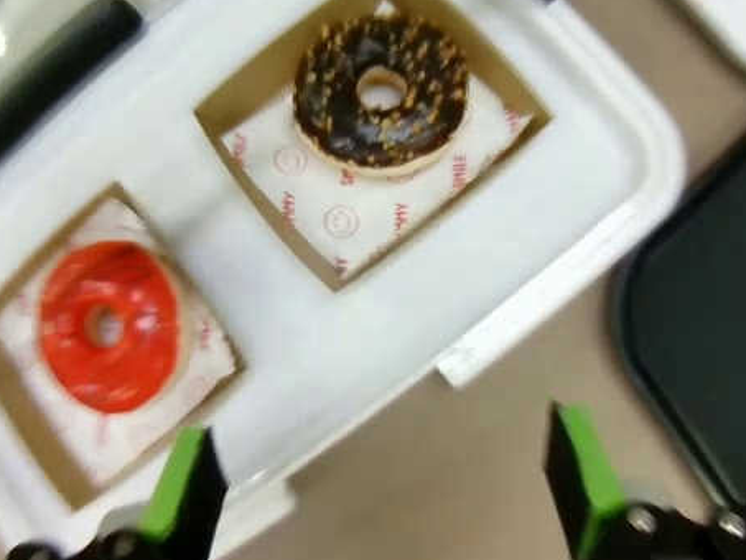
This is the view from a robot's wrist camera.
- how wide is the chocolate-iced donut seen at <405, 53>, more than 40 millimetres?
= Yes.
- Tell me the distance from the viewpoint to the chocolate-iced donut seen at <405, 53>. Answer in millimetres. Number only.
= 294
